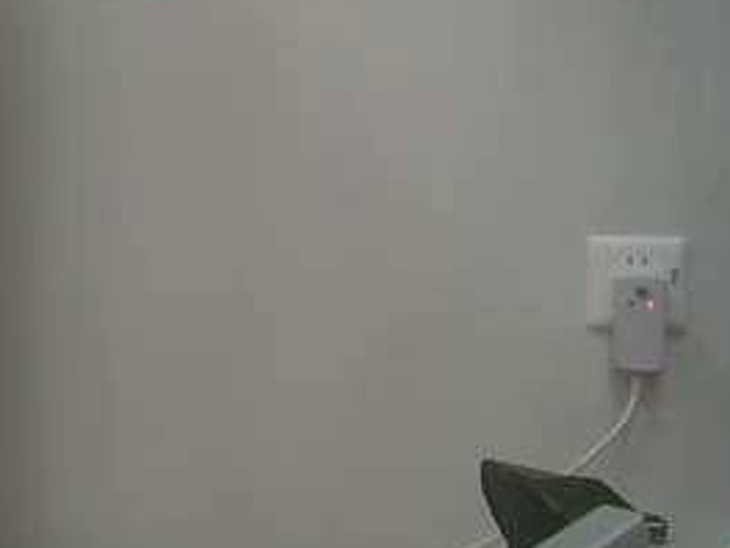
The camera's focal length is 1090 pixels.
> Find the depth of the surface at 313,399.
106.5 cm
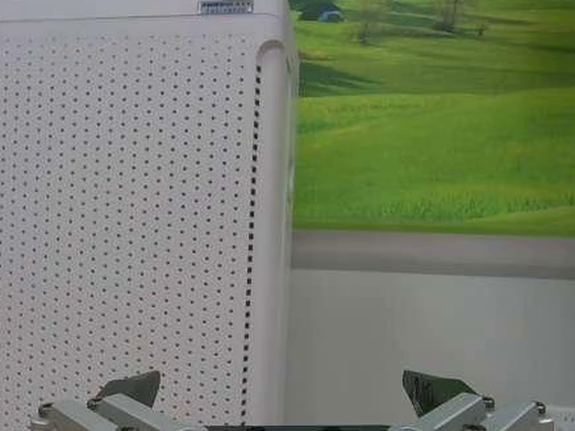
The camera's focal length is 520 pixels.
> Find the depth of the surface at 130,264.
64.6 cm
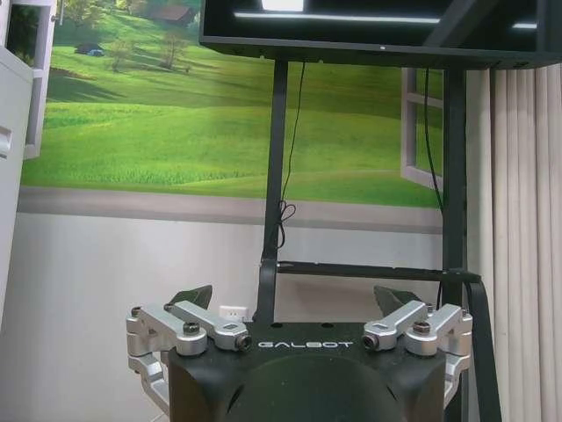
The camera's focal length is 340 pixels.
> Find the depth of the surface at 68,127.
108.1 cm
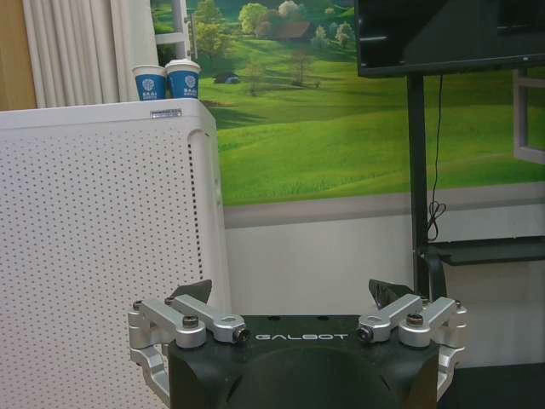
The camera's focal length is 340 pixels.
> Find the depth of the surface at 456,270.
126.2 cm
